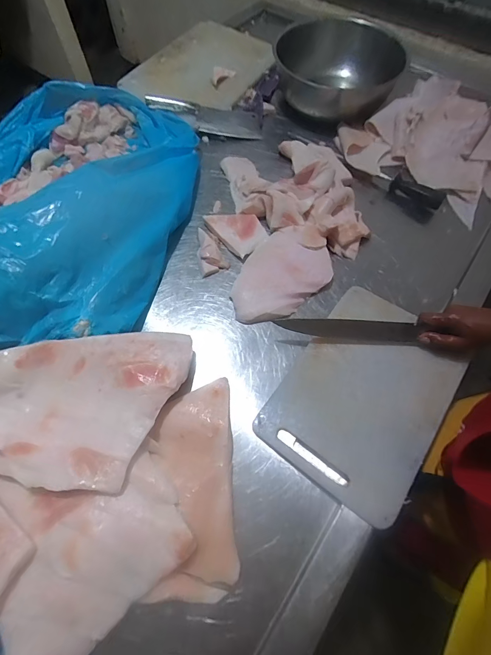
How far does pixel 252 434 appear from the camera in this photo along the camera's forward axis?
52.7cm

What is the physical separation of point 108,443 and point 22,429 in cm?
12.2

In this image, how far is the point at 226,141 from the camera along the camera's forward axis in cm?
83.0

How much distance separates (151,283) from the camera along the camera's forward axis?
612 millimetres

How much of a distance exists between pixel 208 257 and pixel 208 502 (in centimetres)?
42.8

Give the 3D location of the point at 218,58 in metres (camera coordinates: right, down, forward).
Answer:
(-0.080, -0.782, 0.948)

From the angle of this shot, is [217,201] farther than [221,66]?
No

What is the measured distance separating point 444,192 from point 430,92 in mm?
295

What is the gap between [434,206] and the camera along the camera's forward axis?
0.743 meters

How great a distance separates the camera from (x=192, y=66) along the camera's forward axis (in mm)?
913

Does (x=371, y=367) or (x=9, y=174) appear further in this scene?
(x=9, y=174)

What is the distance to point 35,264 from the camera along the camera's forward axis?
0.487m

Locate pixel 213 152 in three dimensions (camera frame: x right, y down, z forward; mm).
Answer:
(-81, -437, 815)

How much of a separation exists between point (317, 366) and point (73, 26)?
2366 millimetres

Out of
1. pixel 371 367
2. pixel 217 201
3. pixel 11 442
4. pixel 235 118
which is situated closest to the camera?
pixel 11 442

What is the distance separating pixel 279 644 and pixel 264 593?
0.051m

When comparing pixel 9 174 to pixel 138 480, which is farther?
pixel 9 174

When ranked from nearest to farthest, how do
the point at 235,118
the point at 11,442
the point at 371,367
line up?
the point at 11,442, the point at 371,367, the point at 235,118

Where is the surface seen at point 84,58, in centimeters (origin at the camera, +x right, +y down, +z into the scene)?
(-93.6, -156.4, 189.9)

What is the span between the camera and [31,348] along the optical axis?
1.634 feet

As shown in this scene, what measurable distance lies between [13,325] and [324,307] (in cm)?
52.4

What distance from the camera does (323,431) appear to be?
0.508 metres

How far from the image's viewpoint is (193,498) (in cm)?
45.8
